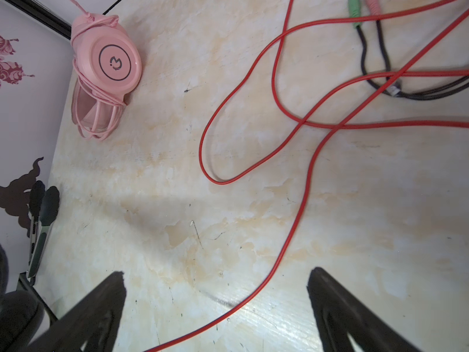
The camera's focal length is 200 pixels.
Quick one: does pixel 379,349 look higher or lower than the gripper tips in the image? lower
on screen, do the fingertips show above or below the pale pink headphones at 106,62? below
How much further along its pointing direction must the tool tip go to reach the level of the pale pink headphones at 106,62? 303 mm
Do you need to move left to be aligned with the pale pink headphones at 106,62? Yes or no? yes
